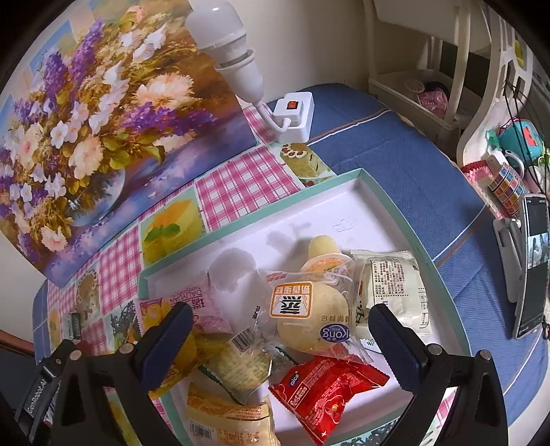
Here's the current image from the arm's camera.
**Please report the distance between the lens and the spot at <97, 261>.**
approx. 29.1 cm

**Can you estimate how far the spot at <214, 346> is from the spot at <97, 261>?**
approx. 32.1 cm

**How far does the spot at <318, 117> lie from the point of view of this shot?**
approx. 30.0 cm

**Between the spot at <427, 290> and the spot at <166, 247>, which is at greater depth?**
the spot at <166, 247>

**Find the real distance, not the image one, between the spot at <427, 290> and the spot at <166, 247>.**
approx. 31.1 cm

